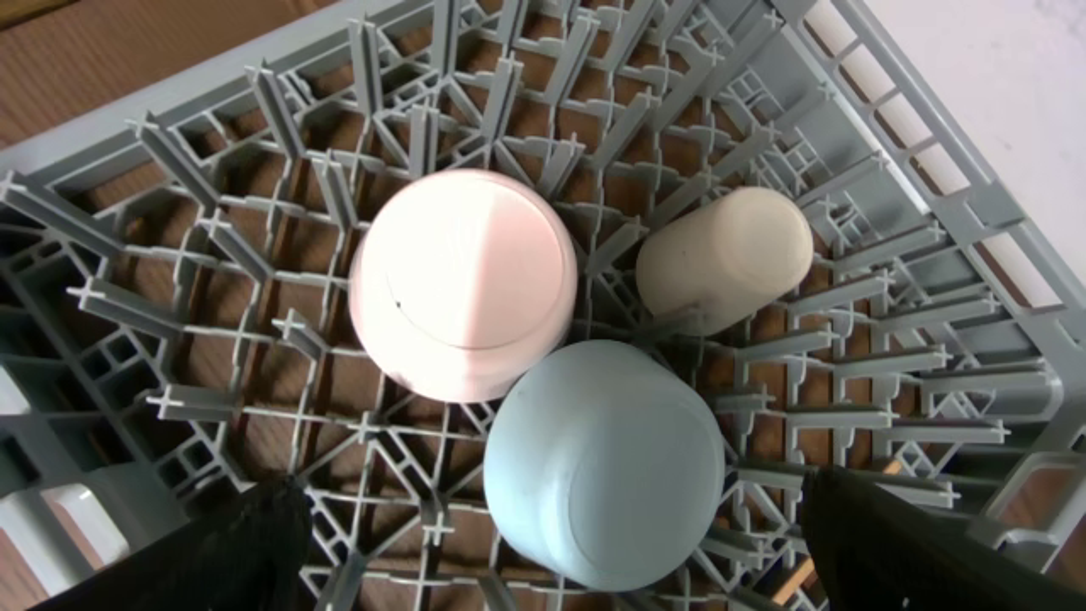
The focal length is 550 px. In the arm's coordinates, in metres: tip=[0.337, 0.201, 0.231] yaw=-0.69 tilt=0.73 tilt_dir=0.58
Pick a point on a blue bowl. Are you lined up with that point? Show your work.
Blue bowl: pixel (604, 459)
Spot straight below the gripper: (440, 455)
Error right in the picture ≈ 0.061 m
Error up in the picture ≈ 0.001 m
Picture right, in the arm's axes = (cos(yaw), sin(yaw)) = (cos(-0.69), sin(-0.69)) = (0.771, -0.637)
Picture up, in the arm's axes = (-sin(yaw), cos(yaw)) = (0.637, 0.771)
Move = error right * picture right + error up * picture up = 0.061 * (0.771, -0.637) + 0.001 * (0.637, 0.771) = (0.048, -0.038) m
Target = tip + move = (0.337, 0.201) + (0.048, -0.038) = (0.385, 0.163) m
Distance to move = sqrt(0.048^2 + (-0.038)^2) = 0.061 m
Lined up (within 0.02 m)? 0.061 >= 0.02, so no
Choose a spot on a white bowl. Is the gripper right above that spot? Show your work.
White bowl: pixel (462, 279)
Spot straight below the gripper: (440, 455)
Error right in the picture ≈ -0.001 m
Error up in the picture ≈ 0.080 m
Picture right, in the arm's axes = (cos(yaw), sin(yaw)) = (cos(-0.69), sin(-0.69)) = (0.771, -0.637)
Picture up, in the arm's axes = (-sin(yaw), cos(yaw)) = (0.637, 0.771)
Move = error right * picture right + error up * picture up = -0.001 * (0.771, -0.637) + 0.080 * (0.637, 0.771) = (0.050, 0.062) m
Target = tip + move = (0.337, 0.201) + (0.050, 0.062) = (0.387, 0.263) m
Distance to move = sqrt(0.050^2 + 0.062^2) = 0.080 m
Lined up (within 0.02 m)? 0.080 >= 0.02, so no
